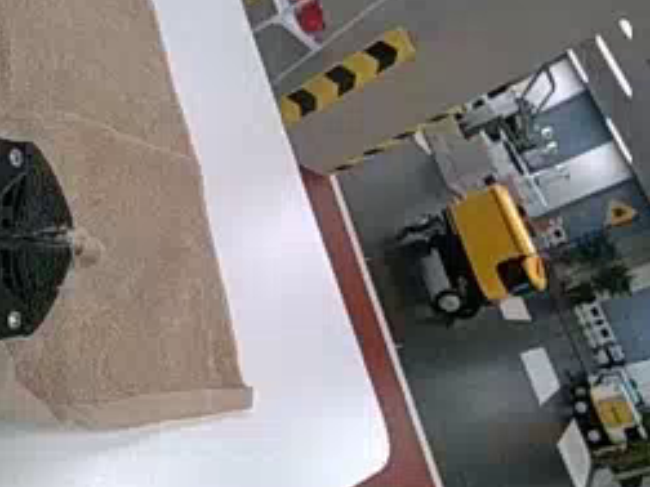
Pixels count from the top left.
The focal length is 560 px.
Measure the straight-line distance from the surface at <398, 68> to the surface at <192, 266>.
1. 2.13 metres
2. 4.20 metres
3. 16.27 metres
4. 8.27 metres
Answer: 1. 2.13 metres
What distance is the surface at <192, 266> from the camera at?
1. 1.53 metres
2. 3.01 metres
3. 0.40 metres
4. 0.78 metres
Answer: 3. 0.40 metres
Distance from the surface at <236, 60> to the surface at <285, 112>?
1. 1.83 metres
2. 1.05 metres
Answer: 1. 1.83 metres
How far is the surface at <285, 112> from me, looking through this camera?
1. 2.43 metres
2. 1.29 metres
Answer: 1. 2.43 metres
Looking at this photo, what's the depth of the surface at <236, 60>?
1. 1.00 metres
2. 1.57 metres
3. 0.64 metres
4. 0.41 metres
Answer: 3. 0.64 metres
